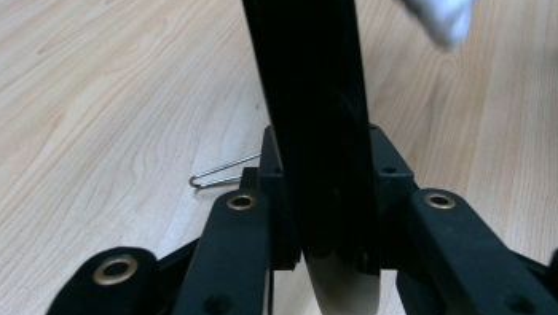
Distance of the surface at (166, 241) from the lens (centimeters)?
20.0 cm

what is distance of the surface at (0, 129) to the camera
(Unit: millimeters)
242 mm

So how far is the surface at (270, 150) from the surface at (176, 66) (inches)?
8.2 in

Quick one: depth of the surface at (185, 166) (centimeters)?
22.7 cm

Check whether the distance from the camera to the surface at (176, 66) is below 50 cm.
yes

